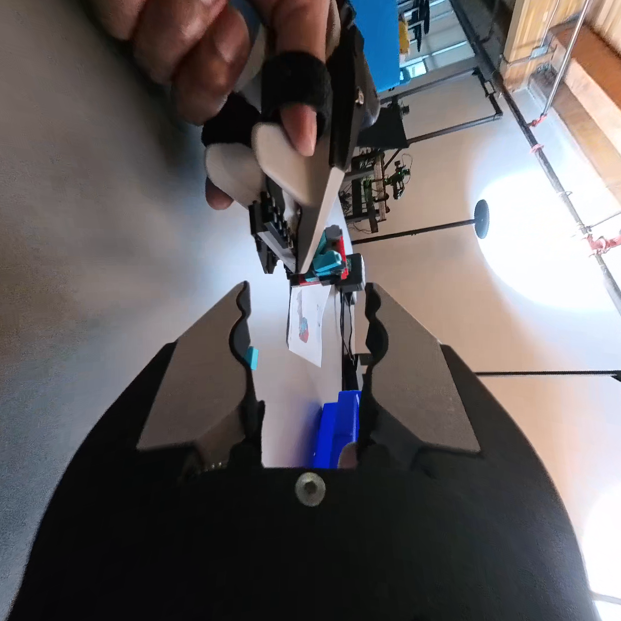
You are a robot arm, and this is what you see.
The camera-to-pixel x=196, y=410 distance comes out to 6.8 centimeters.
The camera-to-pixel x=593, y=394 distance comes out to 210.1 centimeters.
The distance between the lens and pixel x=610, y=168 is 270.7 centimeters.
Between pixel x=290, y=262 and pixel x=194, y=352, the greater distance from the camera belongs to pixel x=290, y=262.
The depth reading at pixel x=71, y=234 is 10.0 centimeters.
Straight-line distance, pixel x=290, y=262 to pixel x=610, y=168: 427.8 centimeters.
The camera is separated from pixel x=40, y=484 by 8.4 centimeters.
